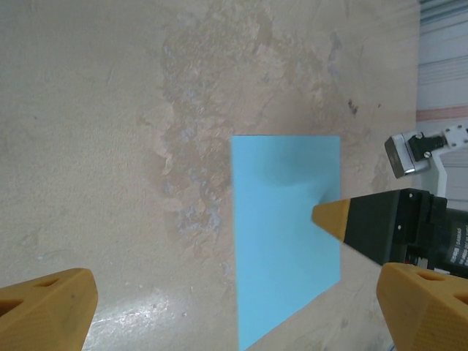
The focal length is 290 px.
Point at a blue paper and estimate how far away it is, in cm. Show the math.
Pixel: (283, 175)
Endpoints: (285, 136), (288, 316)
Span in pixels = √((288 − 285)² + (316 − 136)²) = 180 px
Physical span ≈ 19.6 cm
Depth = focal length × physical span ÷ span in pixels = 290 × 19.6 ÷ 180 = 31.6 cm
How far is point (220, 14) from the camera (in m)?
0.23
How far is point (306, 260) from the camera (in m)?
0.33
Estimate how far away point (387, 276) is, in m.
0.09
